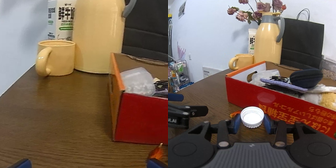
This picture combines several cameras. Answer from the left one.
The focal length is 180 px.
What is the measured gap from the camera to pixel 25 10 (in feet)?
2.224

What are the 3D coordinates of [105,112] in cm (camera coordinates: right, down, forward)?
(3.6, 4.6, 29.3)

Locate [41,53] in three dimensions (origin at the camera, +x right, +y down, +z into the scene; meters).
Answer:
(-0.092, -0.067, 0.386)

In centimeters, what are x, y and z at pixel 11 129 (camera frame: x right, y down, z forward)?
(-10.3, 6.1, 23.5)

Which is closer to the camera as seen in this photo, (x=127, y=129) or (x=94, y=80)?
(x=127, y=129)

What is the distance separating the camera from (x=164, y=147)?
215 millimetres

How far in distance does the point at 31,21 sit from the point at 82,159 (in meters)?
0.647

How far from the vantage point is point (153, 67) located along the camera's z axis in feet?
1.328

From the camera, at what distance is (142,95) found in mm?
192

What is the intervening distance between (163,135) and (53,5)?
465 millimetres

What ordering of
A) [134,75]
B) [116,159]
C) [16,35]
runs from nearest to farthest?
[116,159] < [134,75] < [16,35]

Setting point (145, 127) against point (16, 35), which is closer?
point (145, 127)

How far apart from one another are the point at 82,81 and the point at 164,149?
10.01 inches

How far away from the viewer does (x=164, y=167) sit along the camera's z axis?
4.05 inches

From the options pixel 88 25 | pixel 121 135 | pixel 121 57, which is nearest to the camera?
pixel 121 135

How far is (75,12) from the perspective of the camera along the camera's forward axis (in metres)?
0.456

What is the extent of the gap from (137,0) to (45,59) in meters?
0.376

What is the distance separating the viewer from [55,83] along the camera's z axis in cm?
39.4

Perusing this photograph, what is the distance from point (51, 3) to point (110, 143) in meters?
0.460

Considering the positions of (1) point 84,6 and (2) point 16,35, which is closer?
(1) point 84,6

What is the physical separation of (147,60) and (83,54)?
0.163 metres

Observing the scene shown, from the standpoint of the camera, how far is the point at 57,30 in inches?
20.50

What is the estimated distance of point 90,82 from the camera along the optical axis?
16.21 inches
